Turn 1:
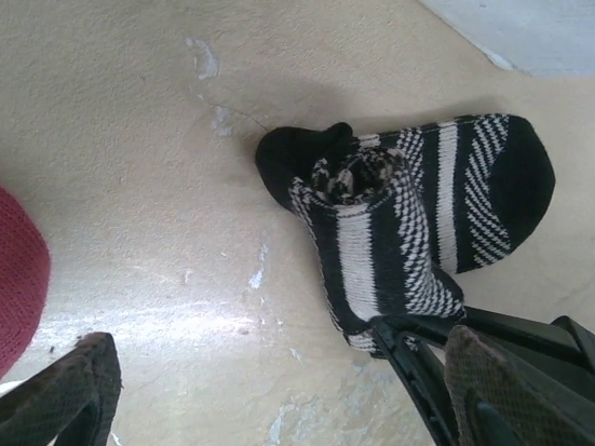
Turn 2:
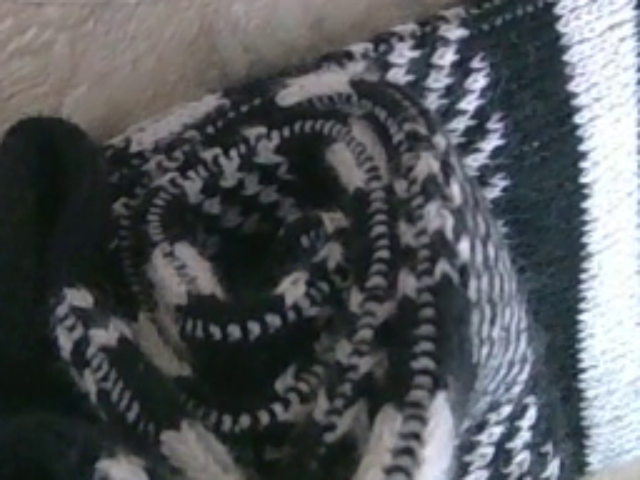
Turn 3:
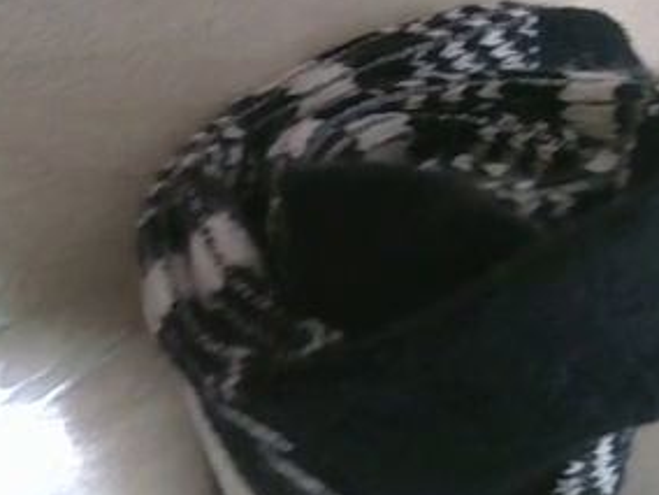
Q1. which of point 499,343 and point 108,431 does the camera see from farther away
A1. Point 108,431

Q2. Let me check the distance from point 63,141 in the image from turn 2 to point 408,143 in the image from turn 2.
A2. Approximately 0.032 metres

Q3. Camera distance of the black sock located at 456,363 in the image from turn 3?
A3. Approximately 0.081 metres

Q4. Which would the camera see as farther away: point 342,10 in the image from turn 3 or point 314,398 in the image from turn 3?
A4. Point 342,10 in the image from turn 3

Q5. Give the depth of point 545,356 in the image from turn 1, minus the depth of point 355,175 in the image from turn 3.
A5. 0.077 metres

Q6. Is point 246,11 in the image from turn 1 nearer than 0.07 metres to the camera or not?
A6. No

